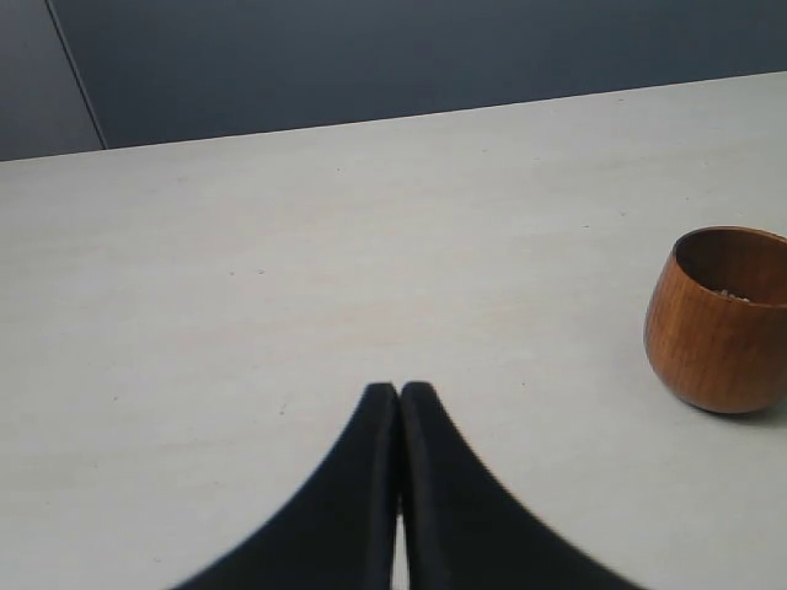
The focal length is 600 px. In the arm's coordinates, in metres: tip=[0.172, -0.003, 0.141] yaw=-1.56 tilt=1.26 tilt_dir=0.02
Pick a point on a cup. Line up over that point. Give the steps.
Cup: pixel (722, 320)
Going straight down, the gripper lands: below the image
Offset right in the image ~ 0.143 m
Offset up in the image ~ 0.124 m
Image right, in the arm's axes = (cos(yaw), sin(yaw)) = (cos(-1.56), sin(-1.56)) = (0.011, -1.000)
Image up, in the arm's axes = (-sin(yaw), cos(yaw)) = (1.000, 0.011)
Move = offset right * image right + offset up * image up = 0.143 * (0.011, -1.000) + 0.124 * (1.000, 0.011) = (0.126, -0.142) m
Goal = tip + move = (0.172, -0.003) + (0.126, -0.142) = (0.298, -0.145) m
Length of the move = sqrt(0.126**2 + (-0.142)**2) = 0.190 m
Lined up already (within 0.02 m)? 0.190 >= 0.02, so no
